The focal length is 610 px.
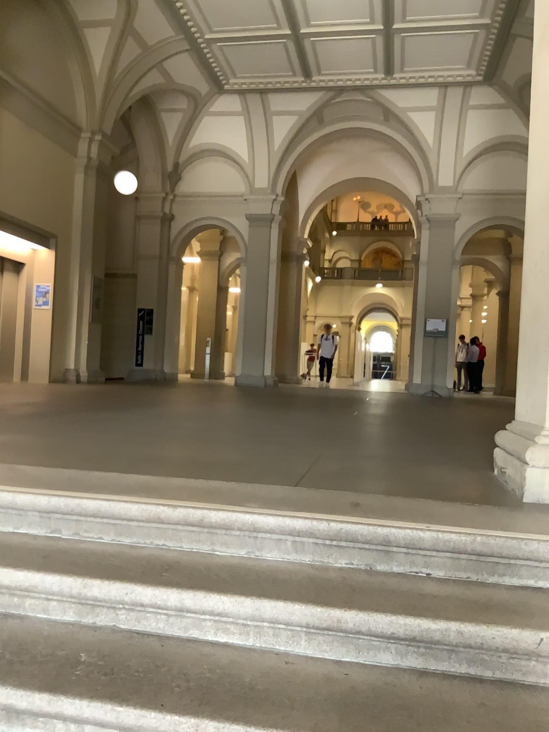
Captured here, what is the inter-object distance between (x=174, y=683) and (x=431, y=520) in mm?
919

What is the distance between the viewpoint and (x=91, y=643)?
1.61 metres

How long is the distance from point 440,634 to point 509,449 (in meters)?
1.40

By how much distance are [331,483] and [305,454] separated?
2.31 ft

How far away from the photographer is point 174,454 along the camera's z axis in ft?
9.73

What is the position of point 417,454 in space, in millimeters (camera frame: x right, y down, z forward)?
(774, 519, 3289)

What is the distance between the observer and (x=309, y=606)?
63.1 inches

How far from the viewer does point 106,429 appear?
12.5 feet

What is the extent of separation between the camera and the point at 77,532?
2.04 m

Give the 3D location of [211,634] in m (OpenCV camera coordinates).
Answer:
(-0.17, 0.75, 1.65)

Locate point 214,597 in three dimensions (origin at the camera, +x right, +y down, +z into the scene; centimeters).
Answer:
(-16, 64, 165)

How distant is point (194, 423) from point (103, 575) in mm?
2586

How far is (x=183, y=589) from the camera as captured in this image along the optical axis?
5.48 feet

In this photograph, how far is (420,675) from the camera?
1.55 meters

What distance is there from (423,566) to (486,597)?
0.23 meters

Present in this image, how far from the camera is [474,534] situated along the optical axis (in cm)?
185

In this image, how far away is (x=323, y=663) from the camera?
157cm

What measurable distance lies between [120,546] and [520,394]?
5.83 ft
